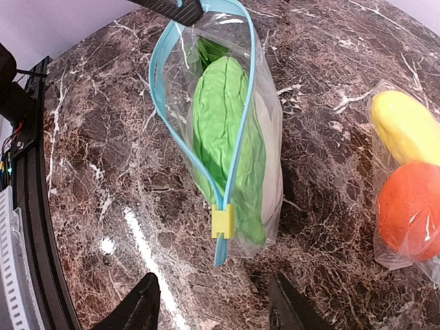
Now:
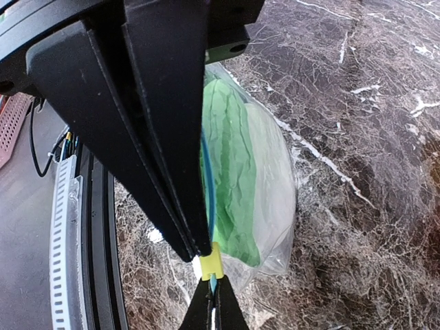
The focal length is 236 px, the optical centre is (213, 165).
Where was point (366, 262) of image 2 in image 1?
[298, 263]
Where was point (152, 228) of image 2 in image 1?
[92, 254]
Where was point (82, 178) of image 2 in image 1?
[20, 210]
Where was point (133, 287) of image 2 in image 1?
[86, 313]
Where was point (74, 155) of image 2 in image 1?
[10, 186]
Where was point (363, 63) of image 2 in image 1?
[284, 63]
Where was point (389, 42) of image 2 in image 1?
[312, 38]
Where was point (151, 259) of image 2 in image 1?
[97, 284]
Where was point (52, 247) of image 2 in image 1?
[6, 285]
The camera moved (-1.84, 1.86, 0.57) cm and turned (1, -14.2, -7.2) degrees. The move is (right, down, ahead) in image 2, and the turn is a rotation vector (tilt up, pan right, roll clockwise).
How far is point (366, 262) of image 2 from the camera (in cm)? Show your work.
In image 1: (298, 263)
Lens distortion: too large to triangulate
Depth by eye ≈ 14.3 cm
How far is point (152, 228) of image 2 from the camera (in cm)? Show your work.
In image 1: (92, 254)
Lens distortion: too large to triangulate
Depth by eye ≈ 22.4 cm
